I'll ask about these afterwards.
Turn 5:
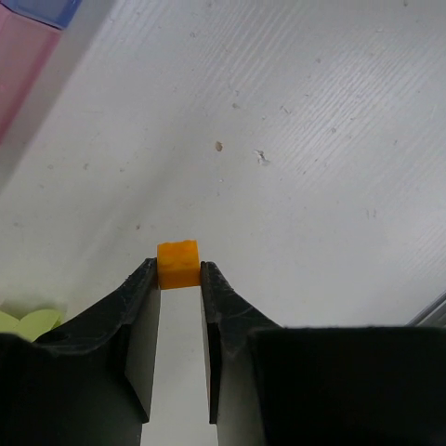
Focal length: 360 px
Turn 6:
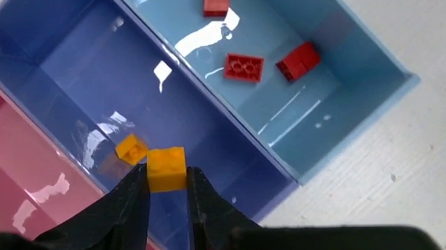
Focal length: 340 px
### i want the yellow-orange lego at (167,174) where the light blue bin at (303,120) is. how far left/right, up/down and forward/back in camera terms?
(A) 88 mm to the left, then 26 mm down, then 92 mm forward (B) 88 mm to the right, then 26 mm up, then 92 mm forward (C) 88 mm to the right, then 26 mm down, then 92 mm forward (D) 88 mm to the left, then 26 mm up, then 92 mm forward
B

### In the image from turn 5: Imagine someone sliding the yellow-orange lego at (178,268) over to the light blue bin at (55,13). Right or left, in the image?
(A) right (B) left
B

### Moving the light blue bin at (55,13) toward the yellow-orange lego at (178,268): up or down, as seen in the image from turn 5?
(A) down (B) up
A

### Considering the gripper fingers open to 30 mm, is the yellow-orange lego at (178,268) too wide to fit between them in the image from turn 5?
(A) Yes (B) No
B

